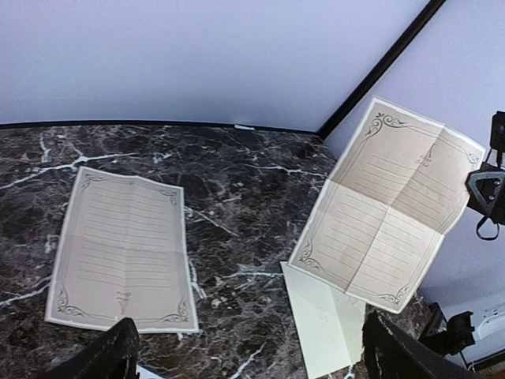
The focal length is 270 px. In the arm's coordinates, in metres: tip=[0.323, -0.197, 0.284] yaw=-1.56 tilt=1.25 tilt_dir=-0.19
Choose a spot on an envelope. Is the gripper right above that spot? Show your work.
Envelope: pixel (328, 316)
Going straight down, the gripper lands at: (137, 372)
Offset right in the image ≈ 0.321 m
Offset up in the image ≈ 0.125 m
Image right, in the arm's axes = (cos(yaw), sin(yaw)) = (cos(-1.56), sin(-1.56)) = (0.011, -1.000)
Image up, in the arm's axes = (-sin(yaw), cos(yaw)) = (1.000, 0.011)
Move = offset right × image right + offset up × image up = 0.321 × (0.011, -1.000) + 0.125 × (1.000, 0.011) = (0.129, -0.320) m
Goal = tip + move = (0.323, -0.197) + (0.129, -0.320) = (0.452, -0.517) m
Distance to move = √(0.129² + (-0.320)²) = 0.345 m
Lined up (within 0.02 m)? 0.345 ≥ 0.02, so no
